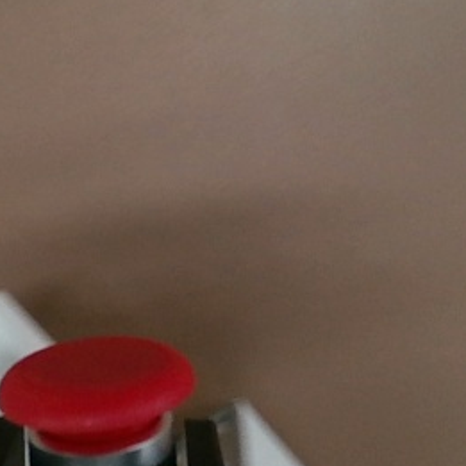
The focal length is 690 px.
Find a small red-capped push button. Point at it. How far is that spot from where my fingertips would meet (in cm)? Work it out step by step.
Where the fingertips would meet: pixel (107, 461), depth ≈ 16.4 cm
Small red-capped push button: pixel (95, 395), depth ≈ 13.1 cm
Ahead = object depth − fingertip depth = 13.1 − 16.4 = -3.3 cm
Right of the fingertips ≈ 0.0 cm
Down from the fingertips ≈ -2.5 cm
Total distance = √(ahead² + right² + down²) = √((-3.3)² + 0.0² + (-2.5)²) = 4.1 cm
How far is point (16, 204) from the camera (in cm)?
45.9
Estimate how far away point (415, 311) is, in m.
0.450
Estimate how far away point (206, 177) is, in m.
0.446
